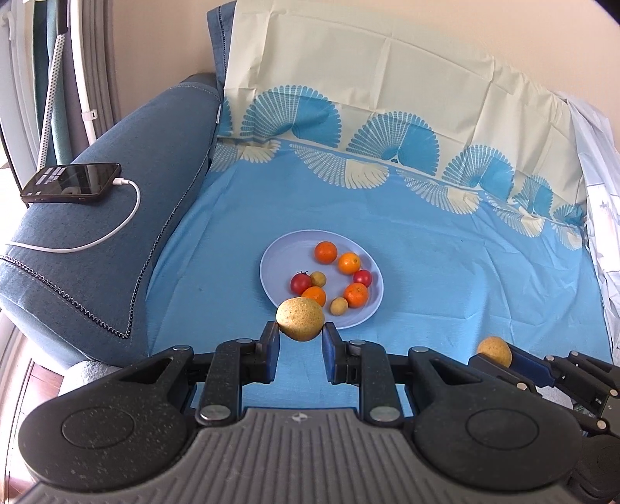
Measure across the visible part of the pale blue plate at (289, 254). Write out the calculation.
Actual size ~ 19.9 cm
Opposite edges: (263, 254), (382, 297)
Size in pixels = sqrt((382 - 263)**2 + (297 - 254)**2) = 127 px
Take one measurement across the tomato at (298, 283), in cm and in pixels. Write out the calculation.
Actual size ~ 3.5 cm
Opposite edges: (291, 290), (309, 275)
Size in pixels = sqrt((309 - 291)**2 + (290 - 275)**2) = 23 px
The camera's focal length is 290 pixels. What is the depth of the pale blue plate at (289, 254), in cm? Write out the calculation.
Depth = focal length * actual size / size in pixels = 290 * 19.9 / 127 = 45.4 cm
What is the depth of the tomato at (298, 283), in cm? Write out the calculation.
Depth = focal length * actual size / size in pixels = 290 * 3.5 / 23 = 44.1 cm
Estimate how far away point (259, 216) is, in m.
0.538
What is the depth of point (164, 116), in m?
0.475
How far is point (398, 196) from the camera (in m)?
0.664
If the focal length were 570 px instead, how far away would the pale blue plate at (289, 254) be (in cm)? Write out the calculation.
Depth = focal length * actual size / size in pixels = 570 * 19.9 / 127 = 89.3 cm
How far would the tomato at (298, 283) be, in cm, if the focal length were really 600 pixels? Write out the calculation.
Depth = focal length * actual size / size in pixels = 600 * 3.5 / 23 = 91.3 cm
